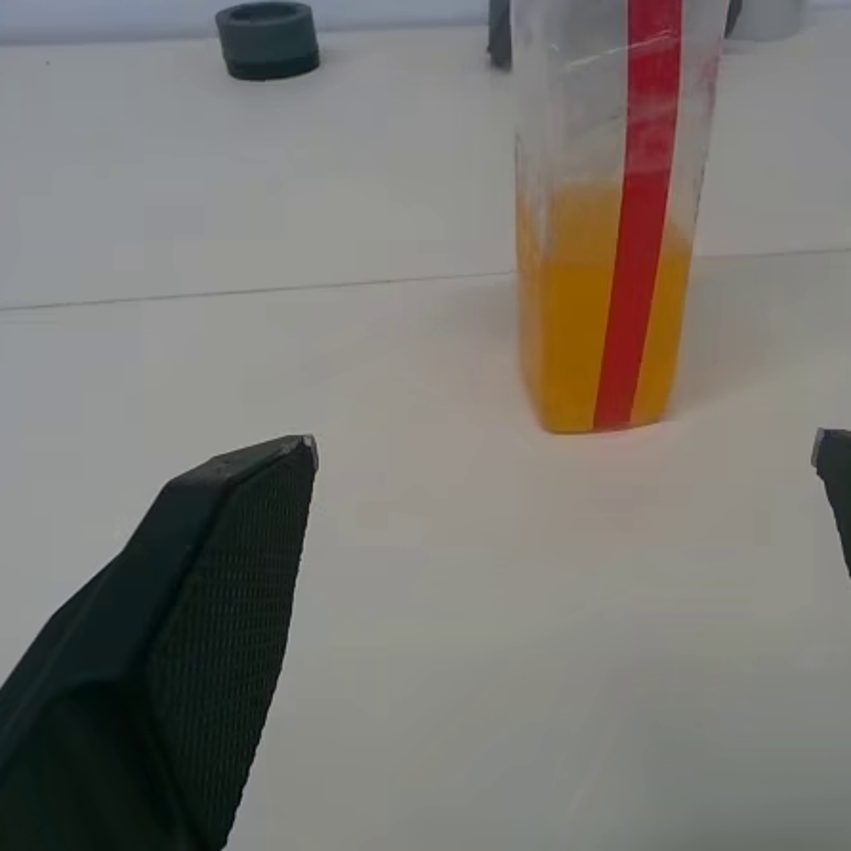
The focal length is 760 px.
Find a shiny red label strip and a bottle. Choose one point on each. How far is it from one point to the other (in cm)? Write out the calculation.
Shiny red label strip: pixel (655, 96), depth ≈ 16.3 cm
Bottle: pixel (617, 12), depth ≈ 15.2 cm
Offset in the image plane ≈ 1.6 cm
Depth offset = 16.3 − 15.2 = 1.1 cm
Total distance = √(offset in the image plane² + depth offset²) = √(1.6² + 1.1²) = 1.9 cm
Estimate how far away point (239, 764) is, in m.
0.07
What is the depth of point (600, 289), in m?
0.19
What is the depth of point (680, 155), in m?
0.17
